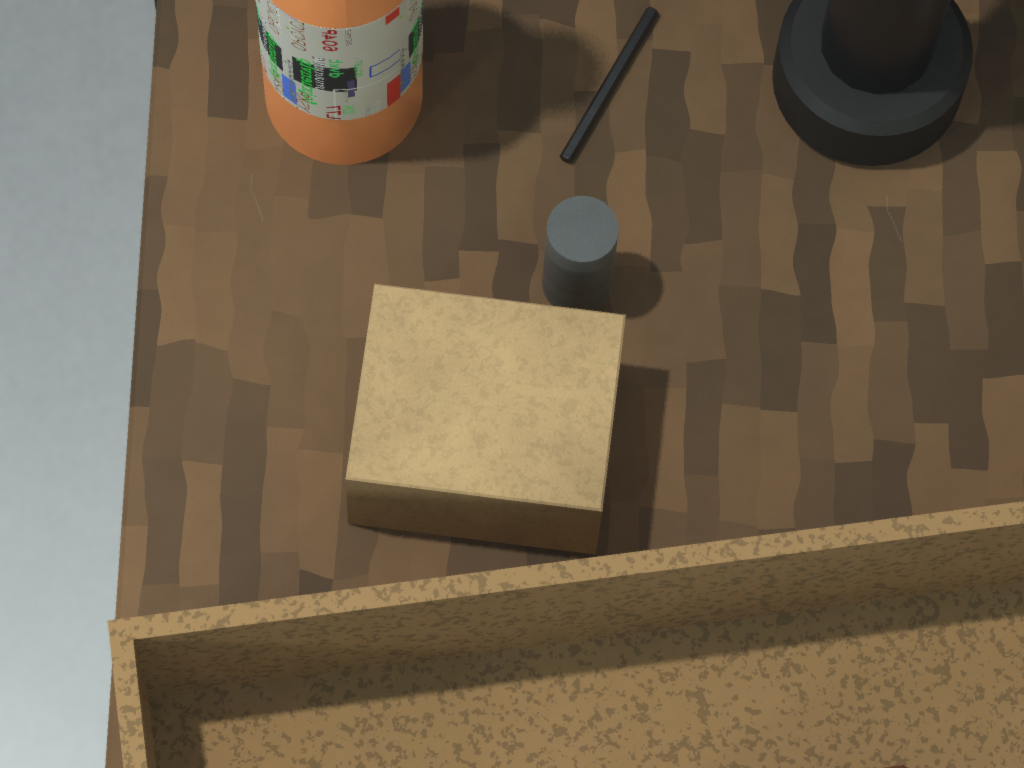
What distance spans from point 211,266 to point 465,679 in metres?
0.186

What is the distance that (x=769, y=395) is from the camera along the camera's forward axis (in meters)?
1.302

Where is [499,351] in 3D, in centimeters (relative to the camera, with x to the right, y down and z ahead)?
(-0.4, -1.2, 125.1)

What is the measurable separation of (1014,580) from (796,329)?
0.125 metres

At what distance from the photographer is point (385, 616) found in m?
1.202

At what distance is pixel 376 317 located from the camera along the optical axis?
1.255 m

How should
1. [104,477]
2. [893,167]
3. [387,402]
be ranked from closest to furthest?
[387,402] → [893,167] → [104,477]

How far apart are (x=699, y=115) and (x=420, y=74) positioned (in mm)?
111

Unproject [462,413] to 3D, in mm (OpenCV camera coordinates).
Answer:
(-17, 10, 1243)

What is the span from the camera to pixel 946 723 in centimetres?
125.6

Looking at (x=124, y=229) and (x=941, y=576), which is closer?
(x=941, y=576)

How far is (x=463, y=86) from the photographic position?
4.407 ft

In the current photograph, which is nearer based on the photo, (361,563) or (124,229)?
(361,563)

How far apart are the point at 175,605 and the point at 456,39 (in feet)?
0.814

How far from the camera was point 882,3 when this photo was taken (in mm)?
1242

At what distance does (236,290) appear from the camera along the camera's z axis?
1.312m

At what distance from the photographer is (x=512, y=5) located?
1.356m
